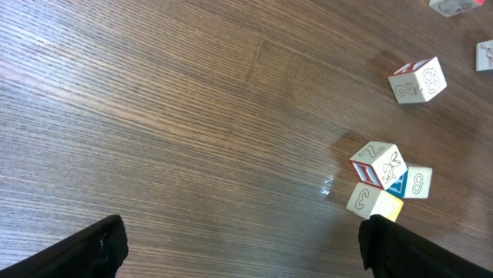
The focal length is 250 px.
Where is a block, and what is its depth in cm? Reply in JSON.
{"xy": [377, 161], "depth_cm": 21.1}
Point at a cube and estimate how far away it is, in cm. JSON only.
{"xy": [417, 81], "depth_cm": 21.7}
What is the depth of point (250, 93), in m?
0.20
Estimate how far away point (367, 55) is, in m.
0.23
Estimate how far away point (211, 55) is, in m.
0.19
